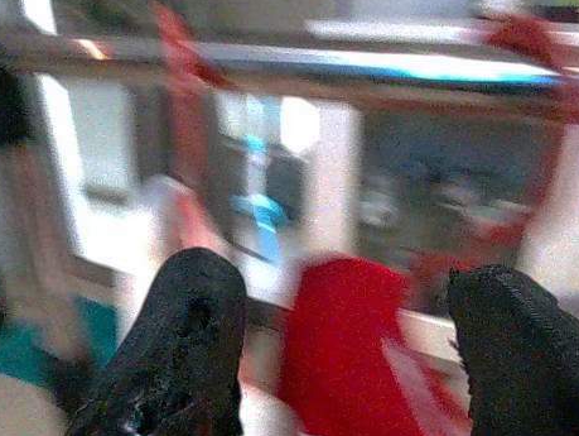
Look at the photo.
Could you tell me how far apart the surface at (343,140) and the surface at (483,434) really are? -> 635 mm
Check whether the surface at (464,287) lies at a greater depth than the surface at (361,149). -> No
Tell me how far it is between the surface at (172,346) and the surface at (464,287). -> 57 mm
Could you check if the surface at (483,434) is closer to the camera than 40 mm? -> No
what is distance of the surface at (353,166) to the camera -> 708 mm
Judging from the image, how far is the surface at (353,166) from the surface at (155,297)? -> 645 mm
Give me the depth of the surface at (343,140). -> 701 mm
